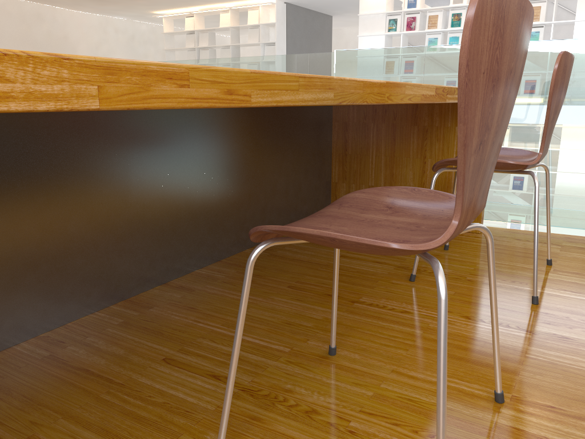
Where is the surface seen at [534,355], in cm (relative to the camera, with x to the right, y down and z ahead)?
(55, 31, 115)

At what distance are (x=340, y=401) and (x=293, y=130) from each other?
140 cm

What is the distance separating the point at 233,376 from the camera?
80 centimetres

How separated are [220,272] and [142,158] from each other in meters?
0.47

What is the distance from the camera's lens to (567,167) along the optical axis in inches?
83.2

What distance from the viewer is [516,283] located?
5.26 ft

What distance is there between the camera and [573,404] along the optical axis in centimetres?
97

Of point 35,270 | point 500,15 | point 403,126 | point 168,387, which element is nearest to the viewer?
point 500,15

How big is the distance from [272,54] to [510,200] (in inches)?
314

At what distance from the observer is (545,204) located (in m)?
2.18

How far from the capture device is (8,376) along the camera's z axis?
107 cm

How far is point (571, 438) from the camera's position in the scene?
0.87 metres

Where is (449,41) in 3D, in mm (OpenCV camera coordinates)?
(2402, -2726, 7761)

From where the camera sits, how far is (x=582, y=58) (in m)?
2.01

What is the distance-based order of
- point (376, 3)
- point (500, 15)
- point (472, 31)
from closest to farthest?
point (472, 31), point (500, 15), point (376, 3)

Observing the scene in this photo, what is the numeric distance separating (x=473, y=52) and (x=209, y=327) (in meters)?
0.98

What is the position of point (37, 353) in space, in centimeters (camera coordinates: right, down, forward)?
(-59, 31, 117)

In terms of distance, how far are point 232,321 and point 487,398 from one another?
0.64 metres

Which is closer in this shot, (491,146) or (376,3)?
(491,146)

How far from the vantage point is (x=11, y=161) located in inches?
45.0

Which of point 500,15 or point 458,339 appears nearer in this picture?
point 500,15

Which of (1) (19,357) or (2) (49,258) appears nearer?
(1) (19,357)

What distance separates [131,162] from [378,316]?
81 centimetres
